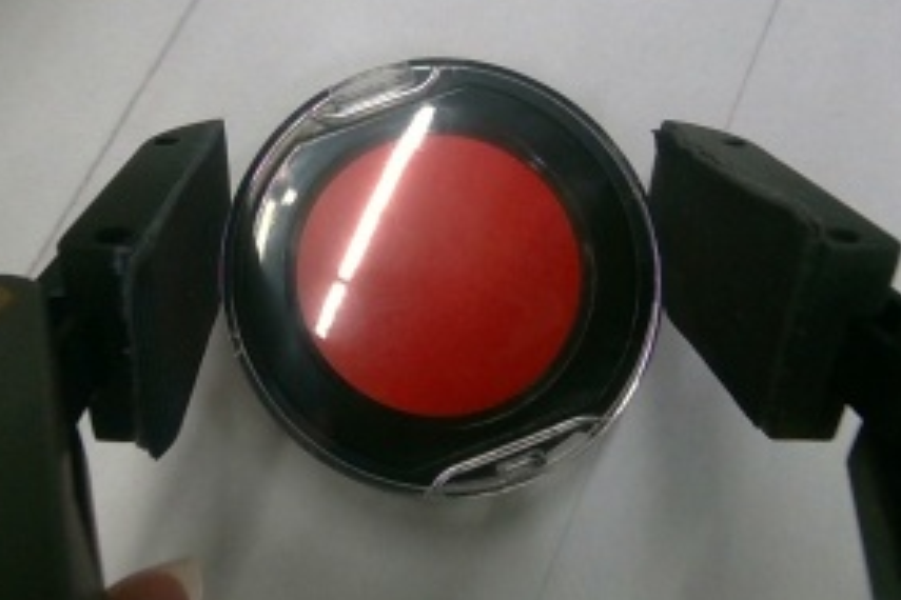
**Question:** How wide does the compact measure? Report lengths in cm. Leave out the unit.
**Answer:** 5.5

**Question:** Find the distance between the compact and the camera. Report lengths in cm. Leave out the unit.
**Answer:** 8.9

